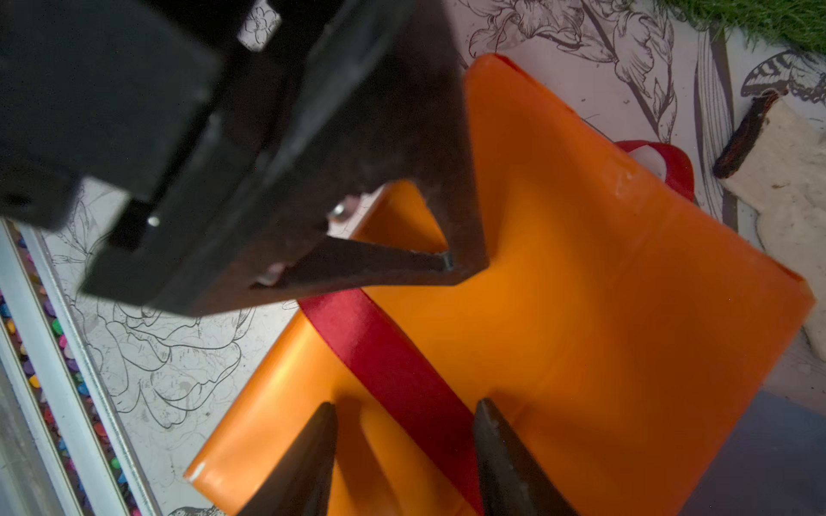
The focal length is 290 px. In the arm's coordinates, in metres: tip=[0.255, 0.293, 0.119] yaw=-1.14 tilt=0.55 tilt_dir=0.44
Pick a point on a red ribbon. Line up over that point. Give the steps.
Red ribbon: pixel (384, 357)
Where the gripper would land: (407, 418)
Gap right in the image ≈ -0.007 m
Gap up in the image ≈ 0.018 m
Image right, in the arm's axes = (cos(yaw), sin(yaw)) = (cos(-1.14), sin(-1.14)) = (0.418, -0.909)
Image up, in the arm's axes = (-sin(yaw), cos(yaw)) = (0.909, 0.418)
Move = gap right × image right + gap up × image up = -0.007 × (0.418, -0.909) + 0.018 × (0.909, 0.418) = (0.013, 0.014) m
New position = tip + move = (0.255, 0.293) + (0.013, 0.014) = (0.268, 0.307) m
Length of the move = √(0.013² + 0.014²) = 0.019 m
Lined up to begin with (within 0.02 m)? 0.019 < 0.02, so yes
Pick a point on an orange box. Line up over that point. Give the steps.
Orange box: pixel (602, 312)
Where the gripper would land: (407, 418)
Gap right in the image ≈ 0.064 m
Gap up in the image ≈ 0.032 m
Image right, in the arm's axes = (cos(yaw), sin(yaw)) = (cos(-1.14), sin(-1.14)) = (0.418, -0.909)
Image up, in the arm's axes = (-sin(yaw), cos(yaw)) = (0.909, 0.418)
Move = gap right × image right + gap up × image up = 0.064 × (0.418, -0.909) + 0.032 × (0.909, 0.418) = (0.056, -0.045) m
New position = tip + move = (0.255, 0.293) + (0.056, -0.045) = (0.311, 0.248) m
Length of the move = √(0.056² + (-0.045)²) = 0.072 m
Lined up to begin with (within 0.02 m)? 0.072 ≥ 0.02, so no
